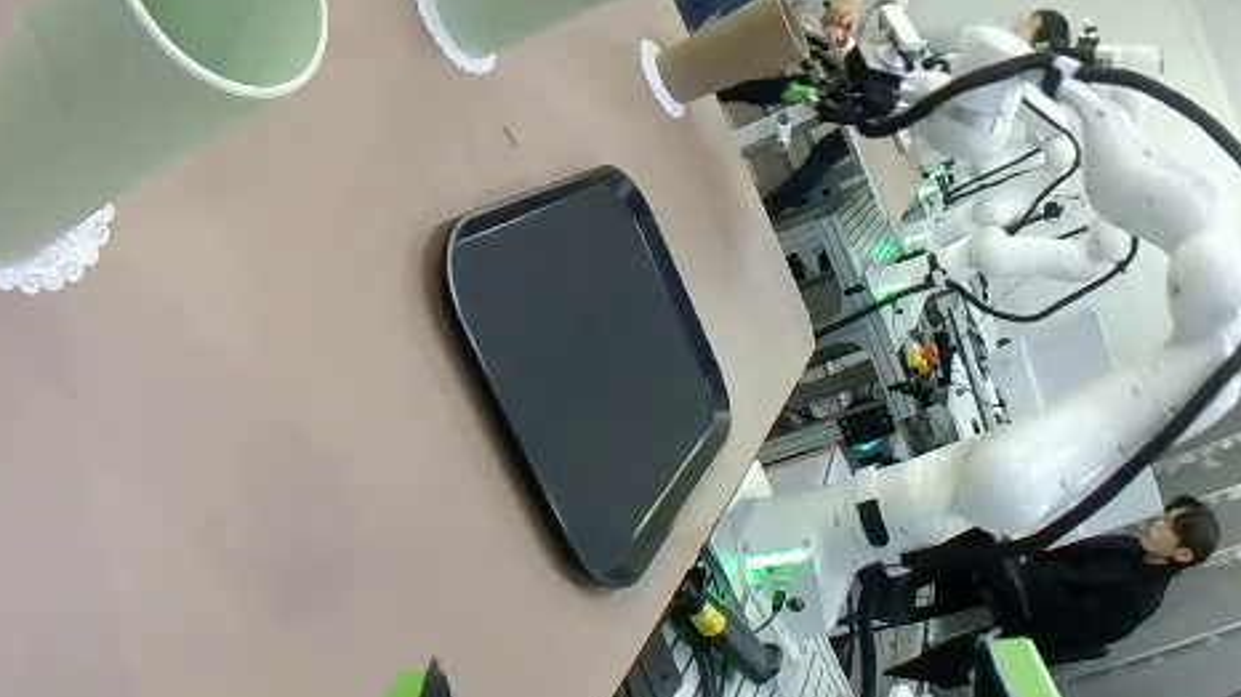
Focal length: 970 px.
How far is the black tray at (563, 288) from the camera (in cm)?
69.1
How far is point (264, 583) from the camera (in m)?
0.365
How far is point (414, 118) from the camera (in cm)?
57.7
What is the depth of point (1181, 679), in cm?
381.0
